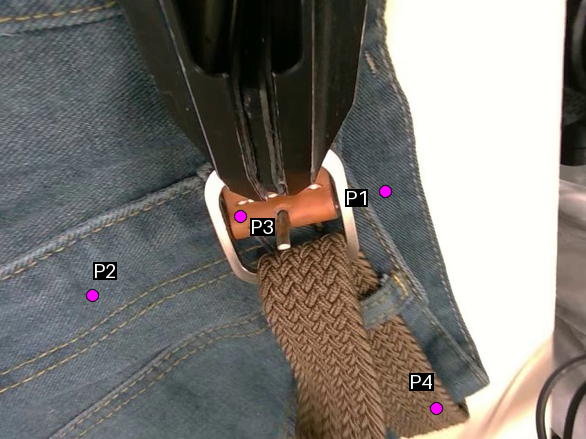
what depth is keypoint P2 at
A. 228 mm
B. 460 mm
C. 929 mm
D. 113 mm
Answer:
D.
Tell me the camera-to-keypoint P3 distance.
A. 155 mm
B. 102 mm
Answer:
B.
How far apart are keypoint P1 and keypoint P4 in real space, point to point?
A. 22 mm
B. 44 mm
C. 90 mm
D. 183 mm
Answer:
C.
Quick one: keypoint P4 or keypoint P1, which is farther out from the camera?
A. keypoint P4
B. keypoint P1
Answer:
A.
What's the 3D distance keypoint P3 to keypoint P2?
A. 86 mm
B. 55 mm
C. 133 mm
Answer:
B.
